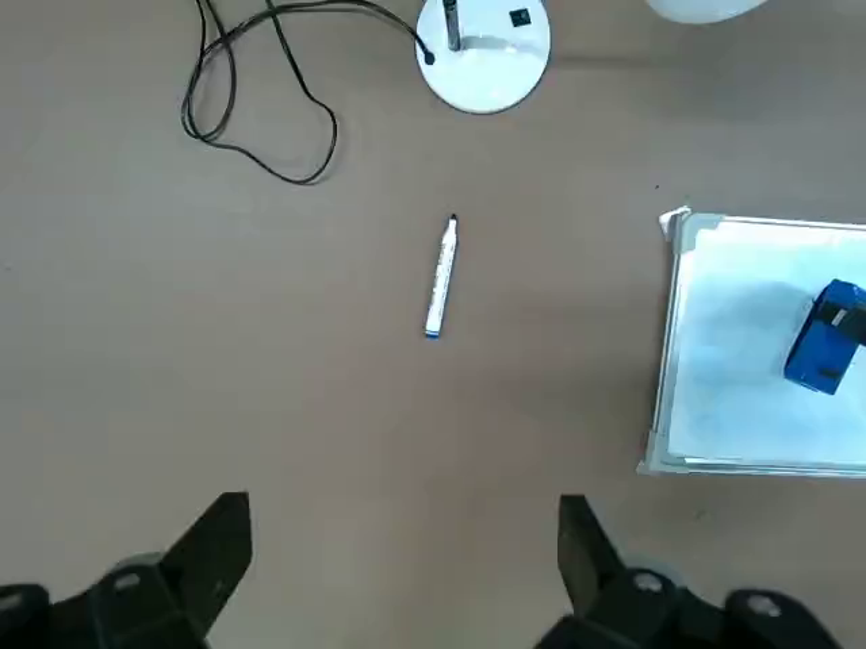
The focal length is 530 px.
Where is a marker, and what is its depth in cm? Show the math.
Position in the image: (441, 273)
Opposite edges: (430, 339), (455, 215)
Apparent size = √((455 − 430)² + (339 − 215)²) = 126 px
Actual size ≈ 13.7 cm
Depth = focal length × actual size ÷ apparent size = 530 × 13.7 ÷ 126 = 57.6 cm
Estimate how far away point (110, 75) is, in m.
0.543
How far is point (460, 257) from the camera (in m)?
0.578
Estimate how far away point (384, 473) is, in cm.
61.3
